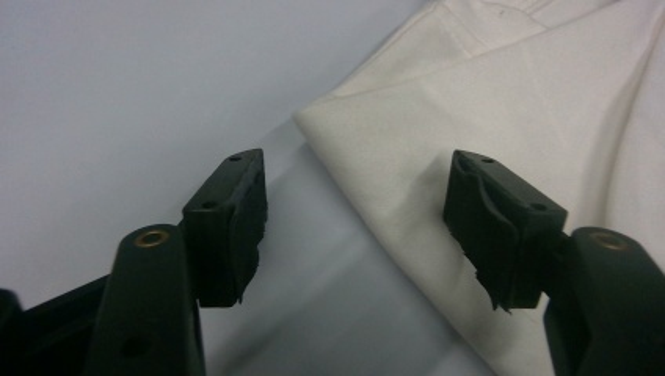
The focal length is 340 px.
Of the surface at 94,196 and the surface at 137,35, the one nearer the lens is the surface at 94,196.
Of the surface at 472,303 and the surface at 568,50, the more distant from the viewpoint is the surface at 568,50.
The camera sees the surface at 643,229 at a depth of 10.1 cm.
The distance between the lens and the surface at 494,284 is 7.3 cm.
